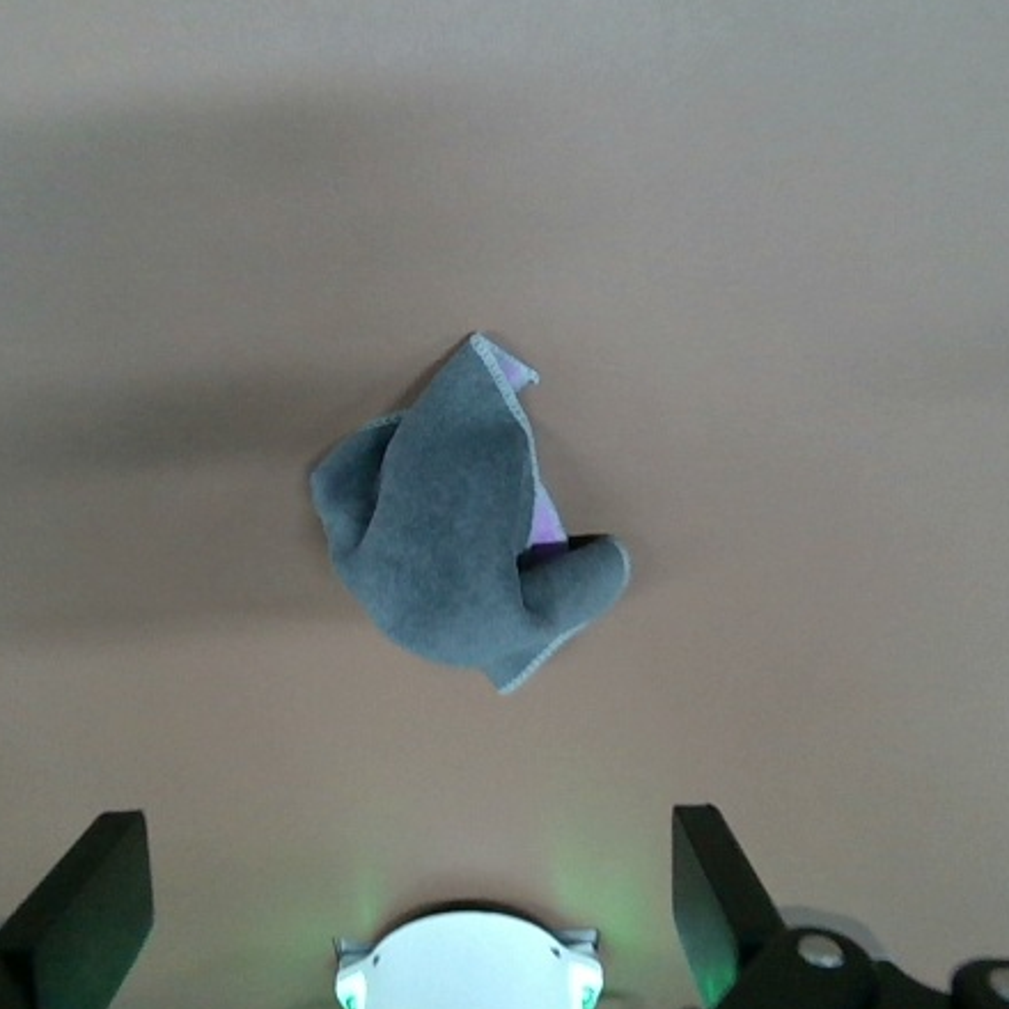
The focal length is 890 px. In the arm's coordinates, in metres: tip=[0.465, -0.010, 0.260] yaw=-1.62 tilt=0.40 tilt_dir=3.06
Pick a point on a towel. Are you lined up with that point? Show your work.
Towel: pixel (457, 544)
Spot straight below the gripper: (449, 328)
Offset right in the image ≈ 0.003 m
Offset up in the image ≈ -0.081 m
Image right, in the arm's axes = (cos(yaw), sin(yaw)) = (cos(-1.62), sin(-1.62)) = (-0.049, -0.999)
Image up, in the arm's axes = (-sin(yaw), cos(yaw)) = (0.999, -0.049)
Move = offset right × image right + offset up × image up = 0.003 × (-0.049, -0.999) + (-0.081) × (0.999, -0.049) = (-0.081, 0.001) m
New position = tip + move = (0.465, -0.010) + (-0.081, 0.001) = (0.384, -0.009) m
Length of the move = √((-0.081)² + 0.001²) = 0.081 m
Lined up (within 0.02 m)? 0.081 ≥ 0.02, so no
